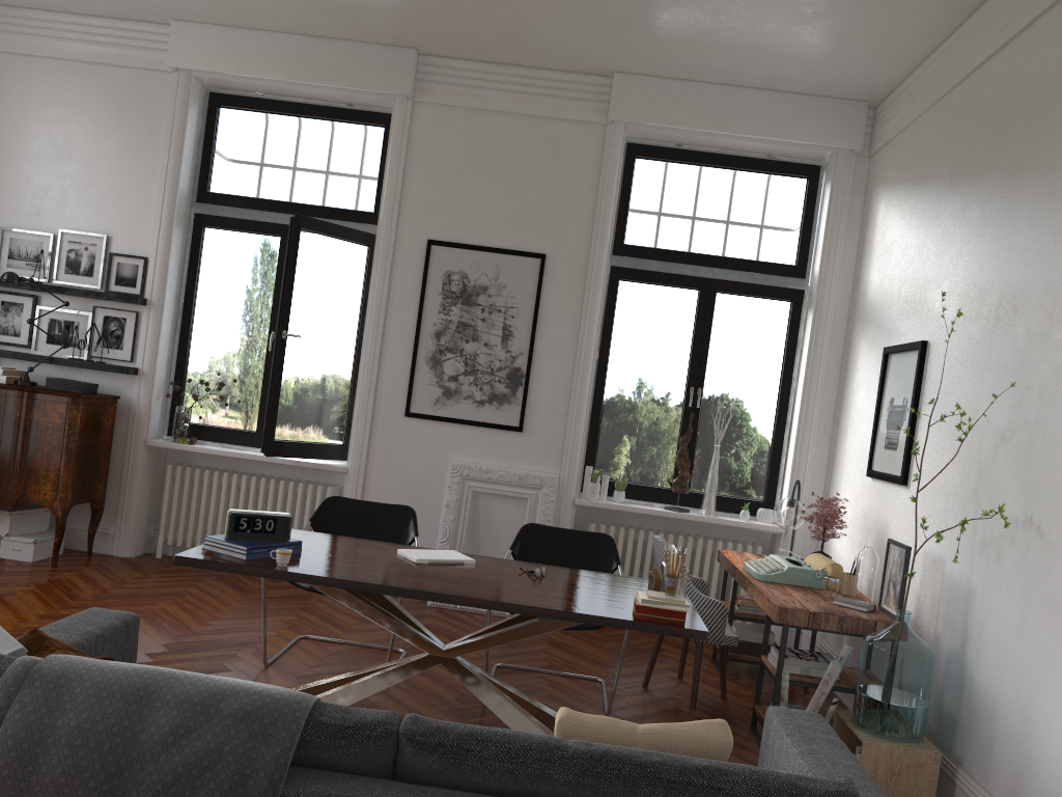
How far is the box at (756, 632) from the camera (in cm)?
605.5
